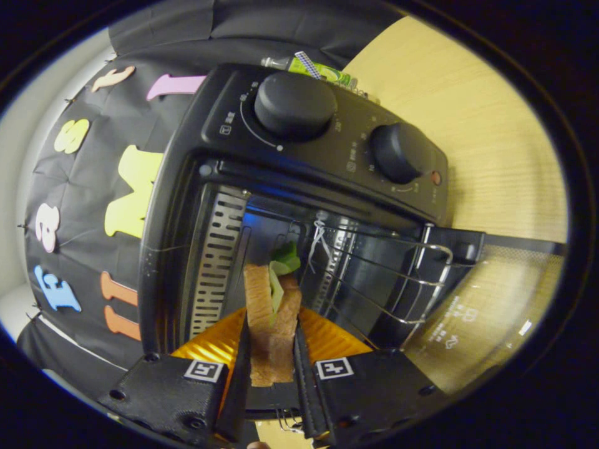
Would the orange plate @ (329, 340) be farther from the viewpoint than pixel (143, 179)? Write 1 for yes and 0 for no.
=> 0
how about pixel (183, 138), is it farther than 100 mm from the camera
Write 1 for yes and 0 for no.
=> 0
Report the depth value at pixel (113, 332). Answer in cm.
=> 46.7 cm
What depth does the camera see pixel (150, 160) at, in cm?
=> 51.4 cm
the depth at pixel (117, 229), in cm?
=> 49.6 cm
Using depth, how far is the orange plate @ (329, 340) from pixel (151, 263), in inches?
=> 3.9 in
